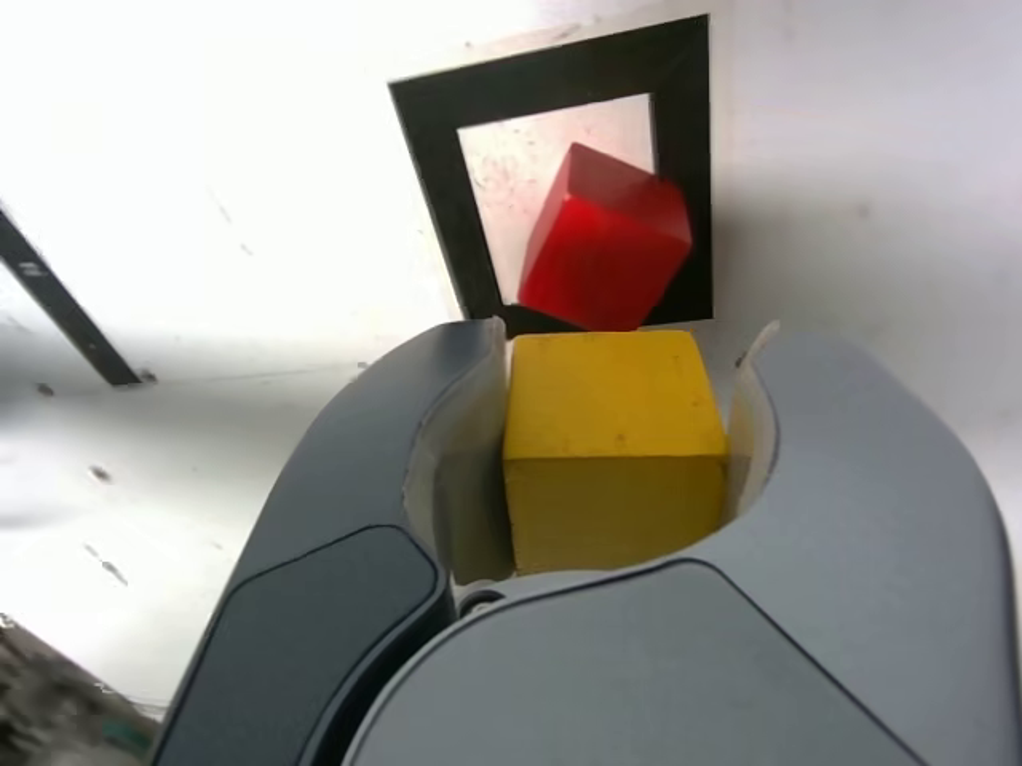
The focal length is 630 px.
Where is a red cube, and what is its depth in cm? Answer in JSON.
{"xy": [612, 235], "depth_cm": 17.8}
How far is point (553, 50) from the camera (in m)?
0.18
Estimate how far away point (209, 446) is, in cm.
33.1
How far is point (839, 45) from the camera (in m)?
0.17
